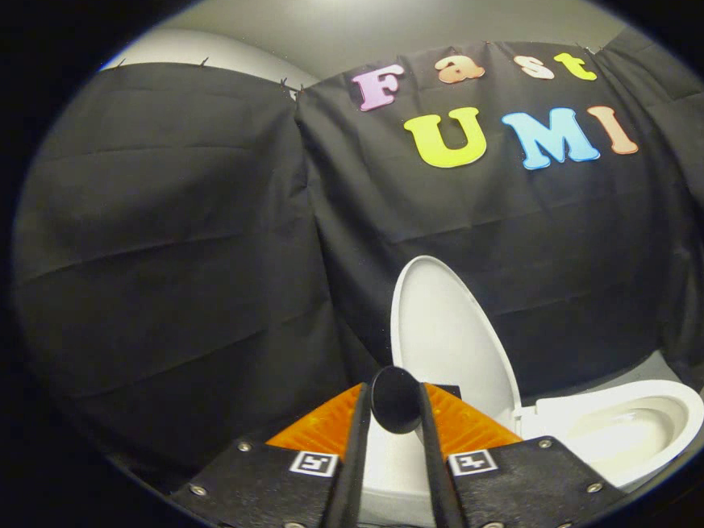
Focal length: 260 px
farther from viewpoint the surface at (184, 345) vs the surface at (298, 255):
The surface at (298, 255)
the surface at (262, 385) z distance from camera:
27.6 inches
sensor-to-surface at (280, 108) distance:
37.9 inches
real distance the surface at (175, 267) to the surface at (280, 108):
34.9 inches
the surface at (175, 267) camera range:
23.2 inches
the surface at (463, 274) depth from viewpoint:
35.2 inches
